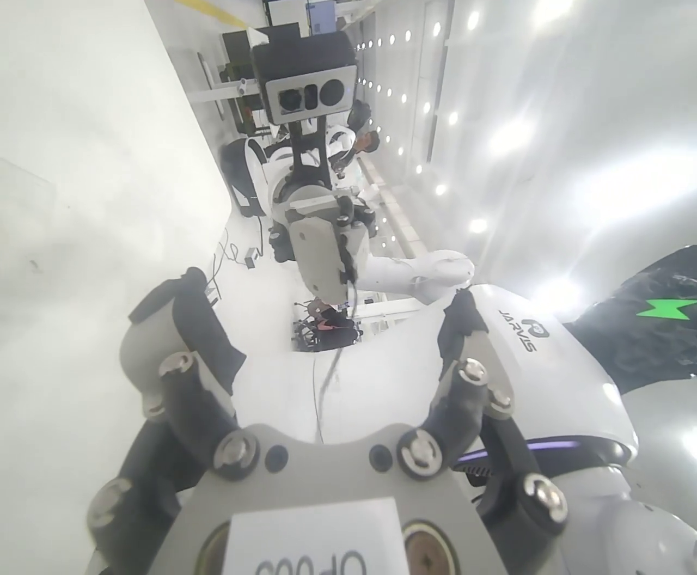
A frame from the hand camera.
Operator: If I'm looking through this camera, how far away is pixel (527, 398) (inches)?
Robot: 12.0 inches
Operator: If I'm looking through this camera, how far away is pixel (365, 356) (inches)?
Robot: 16.9 inches
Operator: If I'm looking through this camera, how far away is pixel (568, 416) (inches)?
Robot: 11.5 inches
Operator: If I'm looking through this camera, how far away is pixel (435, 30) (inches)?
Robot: 172.1 inches
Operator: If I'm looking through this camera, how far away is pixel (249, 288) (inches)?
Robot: 93.7 inches
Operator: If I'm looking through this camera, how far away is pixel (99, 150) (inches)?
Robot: 12.6 inches
